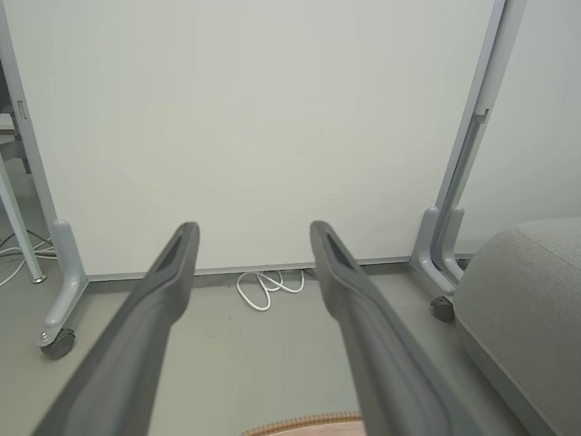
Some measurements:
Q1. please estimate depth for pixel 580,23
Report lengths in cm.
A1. 68

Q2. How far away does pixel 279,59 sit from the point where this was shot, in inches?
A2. 23

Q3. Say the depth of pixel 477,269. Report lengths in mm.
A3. 619

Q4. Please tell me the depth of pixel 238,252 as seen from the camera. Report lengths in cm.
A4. 79

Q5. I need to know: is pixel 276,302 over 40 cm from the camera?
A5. Yes.

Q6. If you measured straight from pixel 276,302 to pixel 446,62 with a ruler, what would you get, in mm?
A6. 706

